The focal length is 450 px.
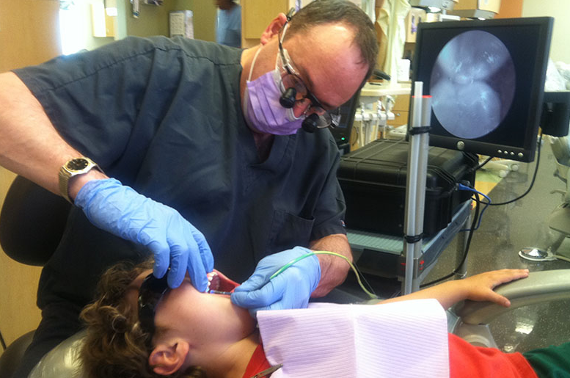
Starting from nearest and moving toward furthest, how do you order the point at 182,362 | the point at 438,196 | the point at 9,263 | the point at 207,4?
the point at 182,362 < the point at 438,196 < the point at 9,263 < the point at 207,4

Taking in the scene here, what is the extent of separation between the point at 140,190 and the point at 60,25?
4.00ft

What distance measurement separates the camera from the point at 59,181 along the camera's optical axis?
2.73 feet

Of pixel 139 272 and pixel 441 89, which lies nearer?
pixel 139 272

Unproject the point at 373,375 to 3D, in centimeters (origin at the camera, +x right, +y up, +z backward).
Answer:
(17, -35, -84)

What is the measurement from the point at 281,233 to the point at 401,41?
8.49 feet

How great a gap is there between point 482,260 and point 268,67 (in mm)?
2187

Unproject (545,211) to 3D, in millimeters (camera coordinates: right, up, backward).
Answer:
(2090, -176, -3593)

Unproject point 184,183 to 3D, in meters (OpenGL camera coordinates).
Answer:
(-0.24, 0.01, -1.07)

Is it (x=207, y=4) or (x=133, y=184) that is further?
(x=207, y=4)

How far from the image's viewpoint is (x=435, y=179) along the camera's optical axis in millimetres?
1439

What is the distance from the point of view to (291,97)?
106cm

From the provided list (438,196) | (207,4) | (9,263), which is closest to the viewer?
(438,196)

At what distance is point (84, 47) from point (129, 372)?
352cm

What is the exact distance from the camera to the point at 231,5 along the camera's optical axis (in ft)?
8.44

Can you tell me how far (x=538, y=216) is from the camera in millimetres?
3480

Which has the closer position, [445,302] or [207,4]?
[445,302]

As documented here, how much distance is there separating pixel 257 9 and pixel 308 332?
2.27 m

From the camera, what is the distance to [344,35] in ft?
3.44

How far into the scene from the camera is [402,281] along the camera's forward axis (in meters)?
1.38

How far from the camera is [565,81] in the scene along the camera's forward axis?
3.34 m

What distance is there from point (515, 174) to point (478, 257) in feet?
6.79

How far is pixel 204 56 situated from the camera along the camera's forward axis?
1144mm
